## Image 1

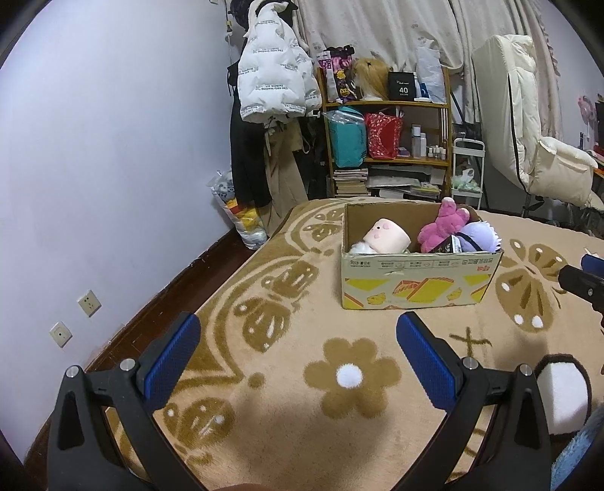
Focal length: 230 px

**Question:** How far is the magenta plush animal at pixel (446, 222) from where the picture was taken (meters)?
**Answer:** 0.339

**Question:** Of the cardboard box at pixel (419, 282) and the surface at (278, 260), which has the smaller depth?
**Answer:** cardboard box at pixel (419, 282)

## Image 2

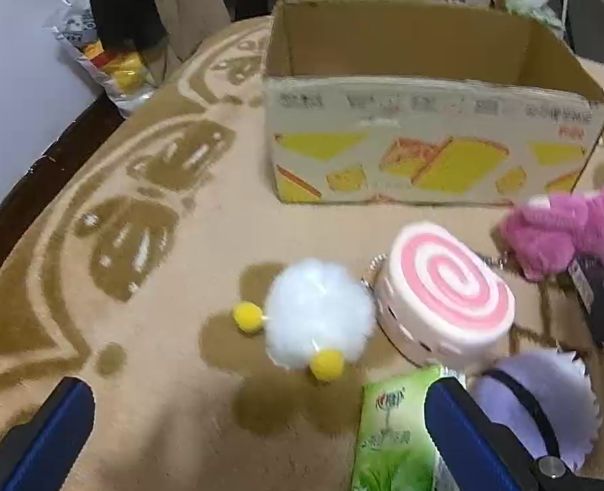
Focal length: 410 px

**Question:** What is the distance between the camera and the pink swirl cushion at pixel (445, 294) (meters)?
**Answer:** 0.198

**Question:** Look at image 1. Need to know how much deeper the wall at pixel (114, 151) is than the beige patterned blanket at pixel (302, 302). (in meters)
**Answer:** 0.311

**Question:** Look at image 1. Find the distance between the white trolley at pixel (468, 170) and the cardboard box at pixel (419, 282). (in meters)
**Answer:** 1.152

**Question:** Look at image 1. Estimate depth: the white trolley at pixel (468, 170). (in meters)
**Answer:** 0.994

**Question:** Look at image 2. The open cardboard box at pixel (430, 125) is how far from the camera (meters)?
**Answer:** 0.243

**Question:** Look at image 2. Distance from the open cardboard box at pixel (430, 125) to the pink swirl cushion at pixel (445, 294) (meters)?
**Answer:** 0.110

